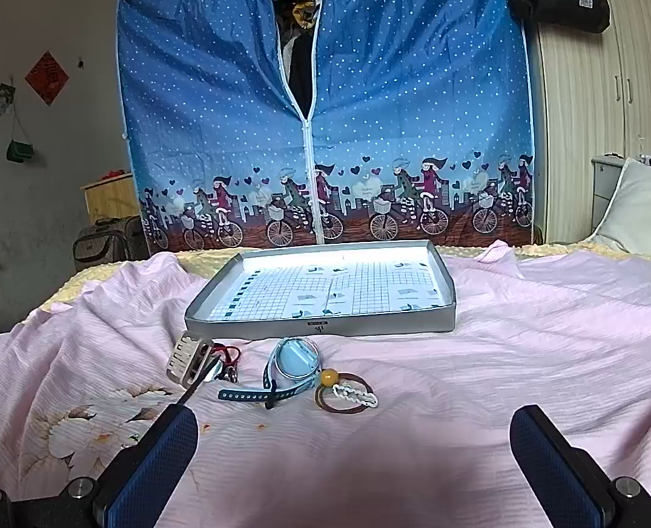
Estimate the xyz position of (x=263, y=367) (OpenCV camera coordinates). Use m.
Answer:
(-0.069, 0.112, 0.394)

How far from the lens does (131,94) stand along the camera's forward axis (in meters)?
1.27

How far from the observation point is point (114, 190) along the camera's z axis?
1.60 m

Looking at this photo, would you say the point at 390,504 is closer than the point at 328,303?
Yes

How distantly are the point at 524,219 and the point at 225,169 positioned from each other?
1.09 meters

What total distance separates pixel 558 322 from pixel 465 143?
0.89 m

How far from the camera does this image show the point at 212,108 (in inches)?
48.36

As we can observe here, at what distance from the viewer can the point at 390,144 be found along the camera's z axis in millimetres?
1157

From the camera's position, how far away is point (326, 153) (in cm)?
120.6

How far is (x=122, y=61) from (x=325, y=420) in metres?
1.62

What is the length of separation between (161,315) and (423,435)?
0.40 metres

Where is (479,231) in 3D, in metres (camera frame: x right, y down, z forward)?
(0.533, -0.122, 1.222)

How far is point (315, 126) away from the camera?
3.905 ft

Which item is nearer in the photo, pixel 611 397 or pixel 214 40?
pixel 611 397

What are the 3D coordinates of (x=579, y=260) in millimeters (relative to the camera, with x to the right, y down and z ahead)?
(436, -16, 537)

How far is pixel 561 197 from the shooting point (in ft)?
3.86

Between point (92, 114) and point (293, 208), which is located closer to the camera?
point (293, 208)

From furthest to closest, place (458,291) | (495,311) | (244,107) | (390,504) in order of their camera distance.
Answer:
(244,107) > (458,291) > (495,311) > (390,504)

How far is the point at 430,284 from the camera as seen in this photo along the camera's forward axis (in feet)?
1.78

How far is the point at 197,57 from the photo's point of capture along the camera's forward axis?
118.1 cm

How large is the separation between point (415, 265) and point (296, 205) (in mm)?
749

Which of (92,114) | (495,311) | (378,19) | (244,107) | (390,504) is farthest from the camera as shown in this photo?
(92,114)

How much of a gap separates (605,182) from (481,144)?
0.50m
